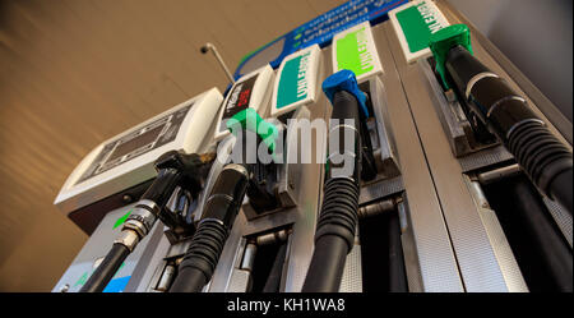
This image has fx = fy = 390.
**Estimate the distance that separates the spot at pixel (489, 259) and the green plastic grip located at (448, 44). Round it.**
42 centimetres.

**Say which is more distant from the camera: the green plastic grip located at (448, 44) or the spot at pixel (278, 231).**
The spot at pixel (278, 231).

**From this vantage point, how far off is the blue plastic grip located at (345, 84)? Round it.**
84 centimetres.

**Between the spot at pixel (380, 199) and the blue plastic grip located at (345, 84), how far is it? Round it.**
26 centimetres.

**Does the camera see the spot at pixel (489, 259) from a shorter distance than the spot at pixel (262, 249)? (yes/no)**
Yes.

**Please give distance of the spot at pixel (262, 249) from the spot at pixel (278, 231). Round it.**
9 centimetres.

**what is distance of the spot at pixel (380, 199) to the camera
Round it.**
84 centimetres.

